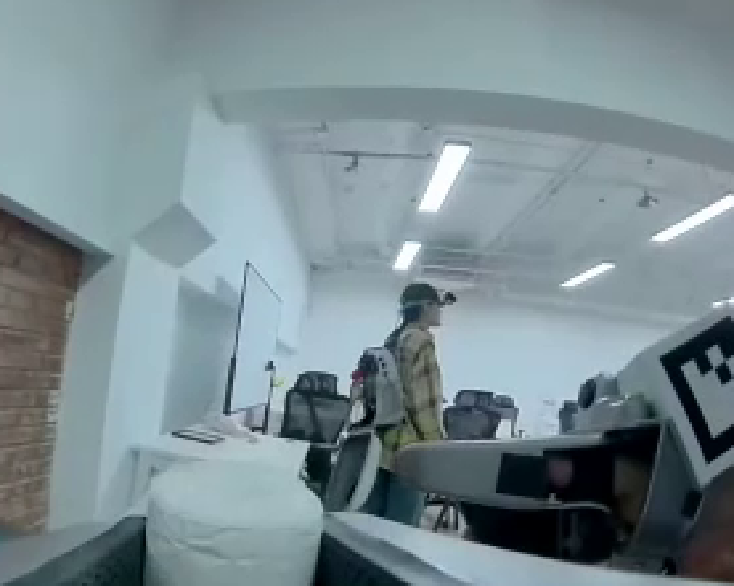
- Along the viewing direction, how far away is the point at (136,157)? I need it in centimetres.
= 120.9
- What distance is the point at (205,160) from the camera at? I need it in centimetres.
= 138.9
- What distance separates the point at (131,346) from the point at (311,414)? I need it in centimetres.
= 169.7
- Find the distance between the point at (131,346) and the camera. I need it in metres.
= 1.188
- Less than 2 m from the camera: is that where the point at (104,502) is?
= yes
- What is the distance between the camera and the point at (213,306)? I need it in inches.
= 89.8
